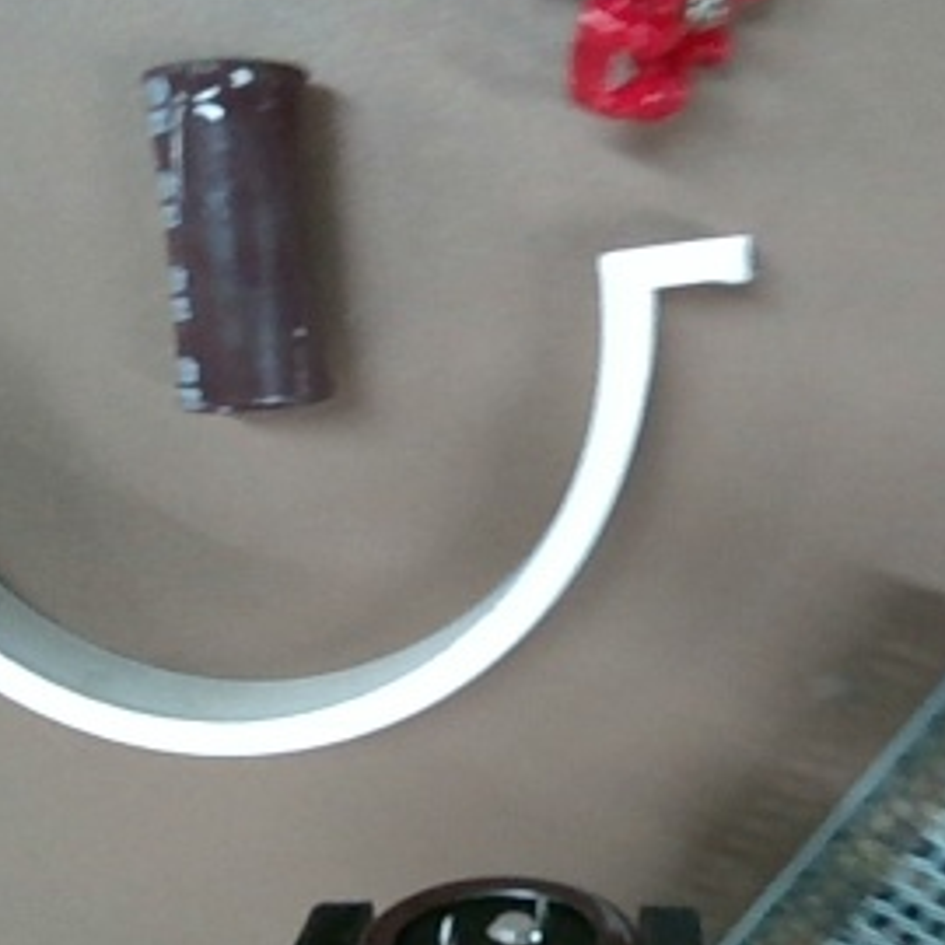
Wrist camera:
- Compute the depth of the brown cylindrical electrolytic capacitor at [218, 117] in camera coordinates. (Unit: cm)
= 23.6
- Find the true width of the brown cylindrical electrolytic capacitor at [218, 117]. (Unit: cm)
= 2.3
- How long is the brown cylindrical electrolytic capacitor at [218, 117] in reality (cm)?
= 6.1
